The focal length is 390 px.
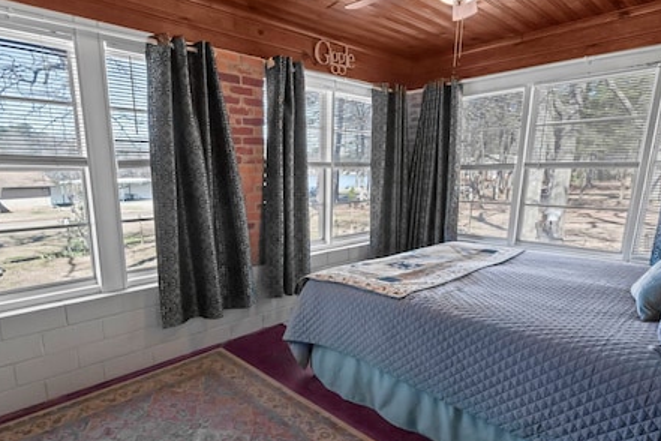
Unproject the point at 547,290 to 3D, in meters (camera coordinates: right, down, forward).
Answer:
(1.03, 0.35, 1.95)

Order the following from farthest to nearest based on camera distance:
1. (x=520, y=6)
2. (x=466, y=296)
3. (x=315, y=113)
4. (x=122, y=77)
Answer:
(x=315, y=113)
(x=520, y=6)
(x=122, y=77)
(x=466, y=296)

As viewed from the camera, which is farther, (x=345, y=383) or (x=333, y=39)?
(x=333, y=39)

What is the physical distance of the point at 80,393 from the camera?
1969 millimetres

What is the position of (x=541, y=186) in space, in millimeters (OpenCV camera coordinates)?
(1704, -254, 3412)

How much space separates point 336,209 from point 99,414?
2419 millimetres

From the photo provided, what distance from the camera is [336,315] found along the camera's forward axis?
1.99m

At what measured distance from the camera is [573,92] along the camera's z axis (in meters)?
3.23

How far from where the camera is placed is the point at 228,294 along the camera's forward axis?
8.62ft

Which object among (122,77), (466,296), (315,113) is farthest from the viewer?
(315,113)

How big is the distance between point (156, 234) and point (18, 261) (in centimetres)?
70

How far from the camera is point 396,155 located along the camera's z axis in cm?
378

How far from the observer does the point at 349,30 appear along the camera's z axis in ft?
10.1

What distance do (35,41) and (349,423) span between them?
2.44 metres

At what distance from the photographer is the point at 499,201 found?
363 cm

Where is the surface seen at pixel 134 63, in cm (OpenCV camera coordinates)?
(-114, -90, 225)

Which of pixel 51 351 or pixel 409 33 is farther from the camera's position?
pixel 409 33

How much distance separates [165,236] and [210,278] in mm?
396

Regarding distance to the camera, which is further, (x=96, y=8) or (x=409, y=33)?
(x=409, y=33)

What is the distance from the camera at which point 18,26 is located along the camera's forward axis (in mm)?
1807

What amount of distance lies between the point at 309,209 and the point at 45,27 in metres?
1.99

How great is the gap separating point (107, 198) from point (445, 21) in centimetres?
257

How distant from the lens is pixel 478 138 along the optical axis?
3703 mm
